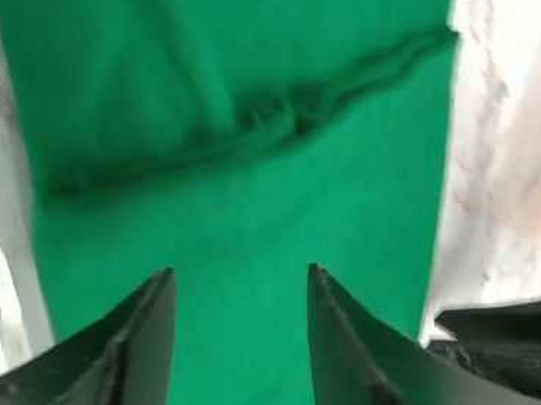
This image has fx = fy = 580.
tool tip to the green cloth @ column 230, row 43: 7.8cm
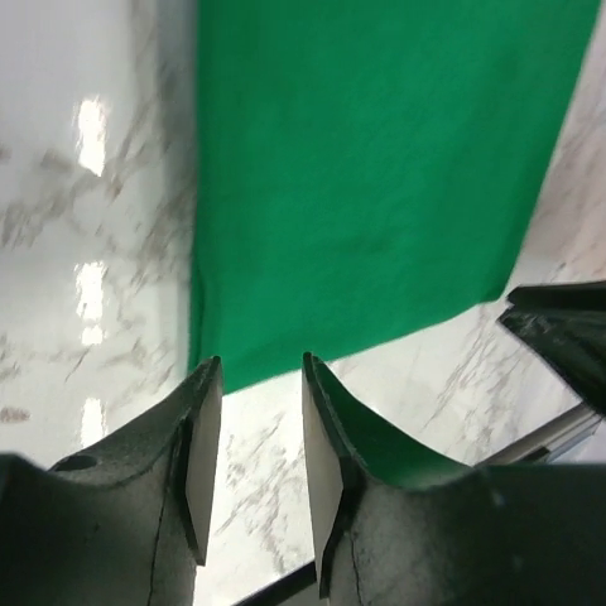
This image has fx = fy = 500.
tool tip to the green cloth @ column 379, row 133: 11.4cm
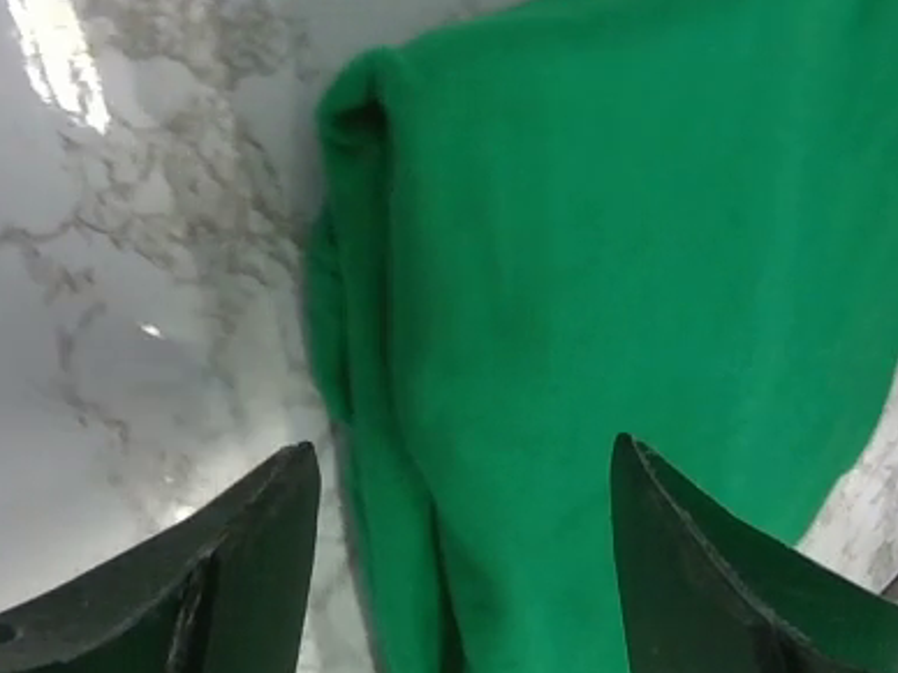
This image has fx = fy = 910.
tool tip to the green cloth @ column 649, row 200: 6.3cm
